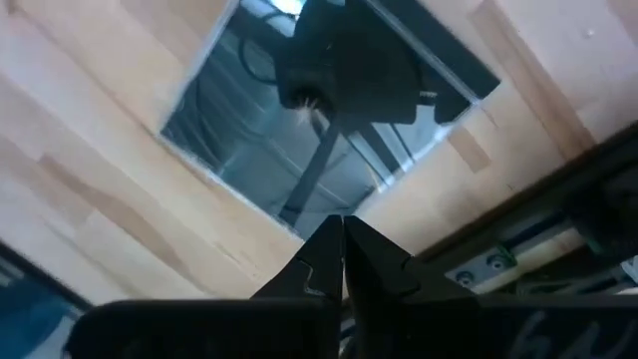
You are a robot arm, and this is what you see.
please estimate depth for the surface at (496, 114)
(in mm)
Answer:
I'd say 165 millimeters.
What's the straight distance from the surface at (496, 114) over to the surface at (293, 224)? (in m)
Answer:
About 0.13 meters apart.
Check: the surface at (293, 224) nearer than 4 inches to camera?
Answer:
No.
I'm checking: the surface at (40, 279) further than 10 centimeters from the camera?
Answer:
Yes.
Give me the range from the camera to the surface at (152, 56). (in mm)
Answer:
Estimated at 177 millimeters.
